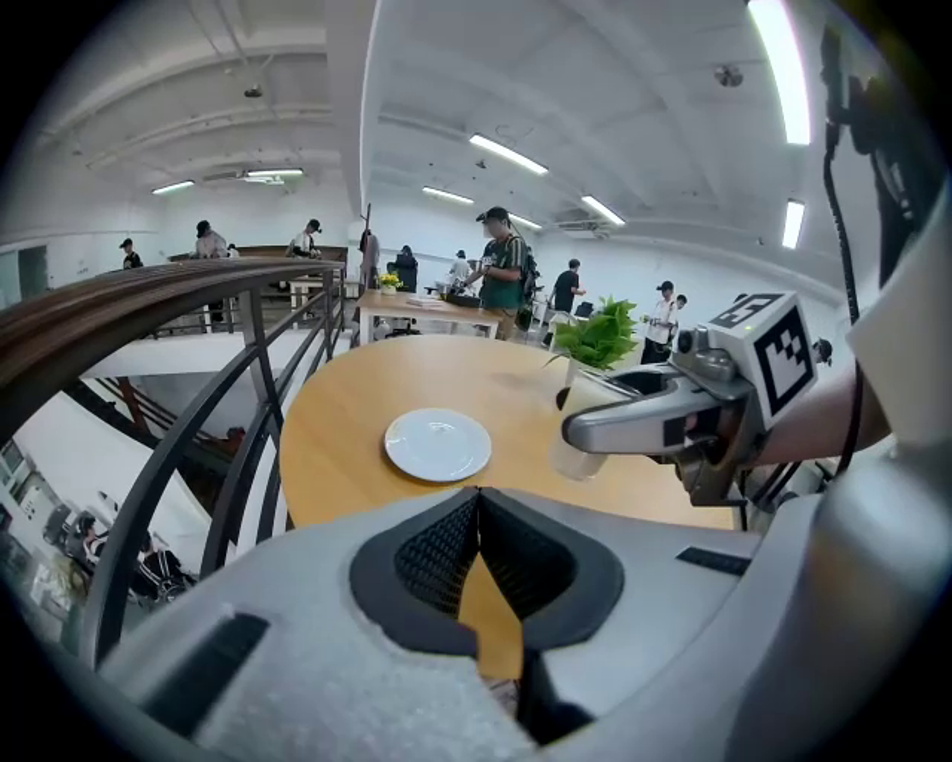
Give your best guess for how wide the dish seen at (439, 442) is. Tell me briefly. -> Probably around 154 millimeters.
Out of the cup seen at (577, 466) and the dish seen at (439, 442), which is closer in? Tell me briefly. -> I'd say the cup.
